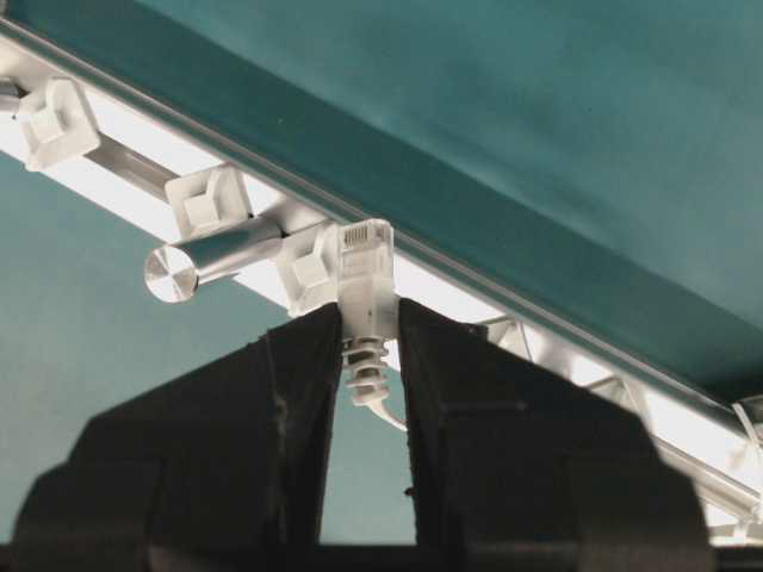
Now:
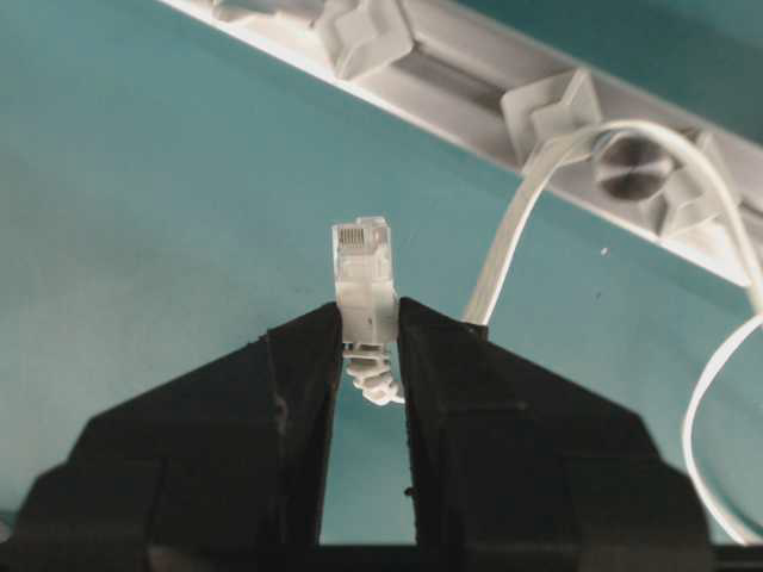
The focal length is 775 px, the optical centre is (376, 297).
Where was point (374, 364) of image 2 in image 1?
moved
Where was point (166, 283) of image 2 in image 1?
hidden
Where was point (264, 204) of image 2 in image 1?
hidden
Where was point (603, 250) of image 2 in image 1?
hidden
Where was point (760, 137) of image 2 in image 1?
[678, 369]
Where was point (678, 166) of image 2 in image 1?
hidden
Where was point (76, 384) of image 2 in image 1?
hidden
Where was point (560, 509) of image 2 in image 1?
on the gripper
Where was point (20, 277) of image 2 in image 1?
out of view
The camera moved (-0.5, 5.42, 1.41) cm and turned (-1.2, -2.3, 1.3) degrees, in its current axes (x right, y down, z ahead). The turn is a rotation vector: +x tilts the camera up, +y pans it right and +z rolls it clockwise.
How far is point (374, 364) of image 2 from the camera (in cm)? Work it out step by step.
In image 1: it moved, so can't triangulate
Estimated depth ≈ 16.1 cm
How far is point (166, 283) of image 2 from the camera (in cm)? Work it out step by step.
In image 1: hidden, so can't triangulate
Estimated depth ≈ 25.8 cm
